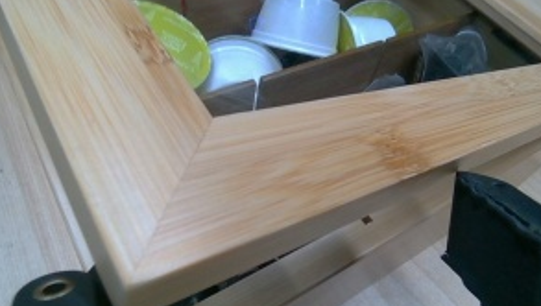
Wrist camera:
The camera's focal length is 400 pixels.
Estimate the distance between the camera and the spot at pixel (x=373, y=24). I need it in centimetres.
21.4 centimeters
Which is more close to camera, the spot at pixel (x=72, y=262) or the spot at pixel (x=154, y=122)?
The spot at pixel (x=154, y=122)
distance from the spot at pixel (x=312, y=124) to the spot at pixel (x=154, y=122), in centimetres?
3.2 centimeters
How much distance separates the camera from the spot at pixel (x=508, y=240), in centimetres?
7.2 centimeters
